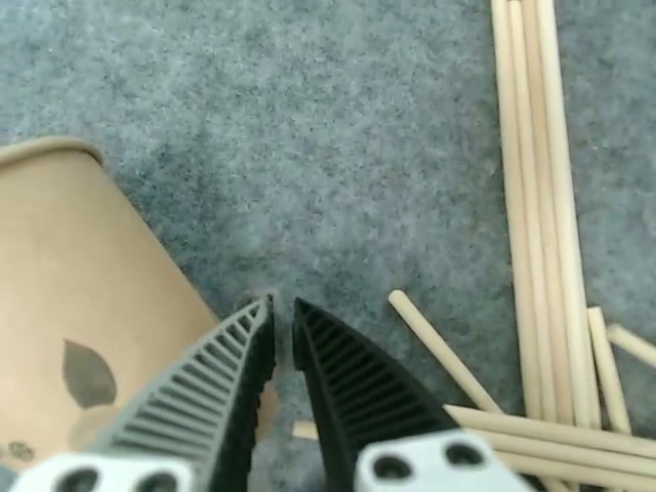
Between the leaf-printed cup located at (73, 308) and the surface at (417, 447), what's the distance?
From the leaf-printed cup located at (73, 308) to the surface at (417, 447) it is 77 millimetres.
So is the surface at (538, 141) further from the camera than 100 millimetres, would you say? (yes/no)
Yes.
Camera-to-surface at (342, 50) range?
From where the picture was taken, the surface at (342, 50) is about 167 millimetres away.
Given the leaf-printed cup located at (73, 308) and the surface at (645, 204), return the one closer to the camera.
Looking at the leaf-printed cup located at (73, 308) and the surface at (645, 204), what sits nearer the lens is the leaf-printed cup located at (73, 308).
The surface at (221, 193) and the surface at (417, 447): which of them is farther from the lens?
Seen from the camera, of the surface at (221, 193) and the surface at (417, 447) the further one is the surface at (221, 193).
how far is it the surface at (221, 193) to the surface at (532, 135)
The surface at (221, 193) and the surface at (532, 135) are 112 millimetres apart.
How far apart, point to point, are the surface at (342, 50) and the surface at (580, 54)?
Straight-line distance, the surface at (342, 50) to the surface at (580, 54): 89 millimetres.
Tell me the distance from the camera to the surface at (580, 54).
Measured from the camera, the surface at (580, 54) is 172 millimetres away.
